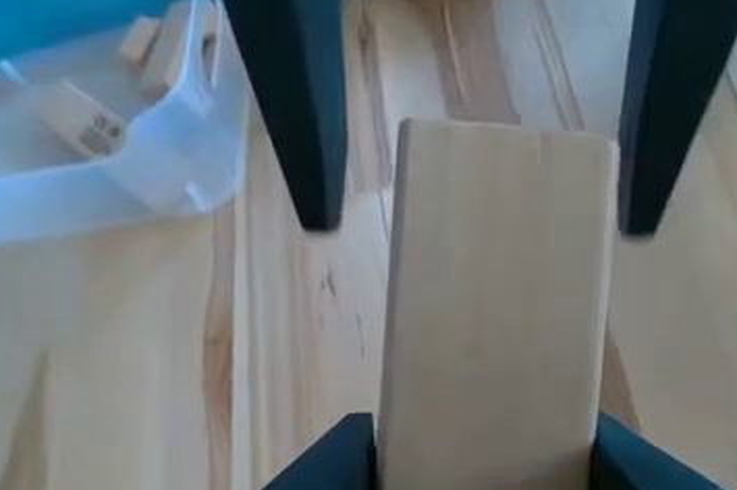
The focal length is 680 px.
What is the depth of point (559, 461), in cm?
8.9
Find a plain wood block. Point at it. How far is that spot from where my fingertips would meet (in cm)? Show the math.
Where the fingertips would meet: at (468, 437), depth ~ 10.9 cm
Plain wood block: at (505, 204), depth ~ 8.9 cm
Ahead = object depth - fingertip depth = 8.9 - 10.9 = -2.0 cm
Right of the fingertips ~ 0.3 cm
Down from the fingertips ~ -3.4 cm
Distance = sqrt(ahead**2 + right**2 + down**2) = sqrt((-2.0)**2 + 0.3**2 + (-3.4)**2) = 4.0 cm
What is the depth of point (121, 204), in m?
0.36
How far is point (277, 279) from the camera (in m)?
0.34
